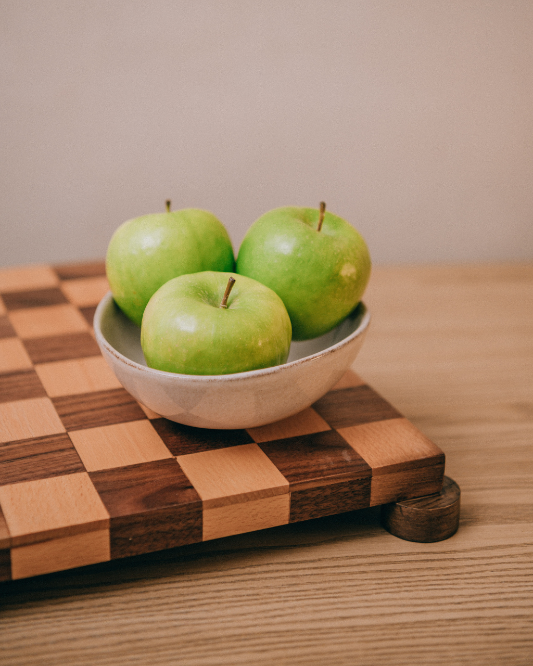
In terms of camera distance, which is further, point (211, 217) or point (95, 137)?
point (95, 137)

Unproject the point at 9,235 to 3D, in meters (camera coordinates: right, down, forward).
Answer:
(-0.50, -0.19, 1.24)

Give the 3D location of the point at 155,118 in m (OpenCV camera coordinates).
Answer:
(-0.21, -0.41, 1.21)

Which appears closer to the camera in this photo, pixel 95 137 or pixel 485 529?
pixel 485 529

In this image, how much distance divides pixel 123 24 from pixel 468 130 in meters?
0.70

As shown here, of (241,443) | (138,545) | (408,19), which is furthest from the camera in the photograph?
(408,19)

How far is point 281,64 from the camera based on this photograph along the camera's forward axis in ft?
3.93

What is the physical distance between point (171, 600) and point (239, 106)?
103 centimetres

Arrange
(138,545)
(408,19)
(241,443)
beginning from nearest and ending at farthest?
1. (138,545)
2. (241,443)
3. (408,19)

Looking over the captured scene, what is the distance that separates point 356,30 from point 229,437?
997 mm

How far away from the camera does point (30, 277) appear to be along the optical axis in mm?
812

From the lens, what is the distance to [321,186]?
4.24 feet

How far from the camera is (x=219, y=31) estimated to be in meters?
1.16

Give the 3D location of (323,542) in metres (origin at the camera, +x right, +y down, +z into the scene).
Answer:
(0.04, 0.15, 0.45)

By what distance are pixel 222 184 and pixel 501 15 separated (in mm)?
624

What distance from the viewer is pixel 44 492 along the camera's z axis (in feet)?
1.30

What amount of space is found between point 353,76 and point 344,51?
0.05 m

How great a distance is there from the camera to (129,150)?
1.23 m

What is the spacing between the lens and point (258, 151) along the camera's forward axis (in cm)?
125

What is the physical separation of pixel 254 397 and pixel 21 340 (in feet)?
1.06

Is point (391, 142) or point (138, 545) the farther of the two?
point (391, 142)

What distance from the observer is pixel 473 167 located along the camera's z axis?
4.33 feet

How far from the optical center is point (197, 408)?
0.42 meters
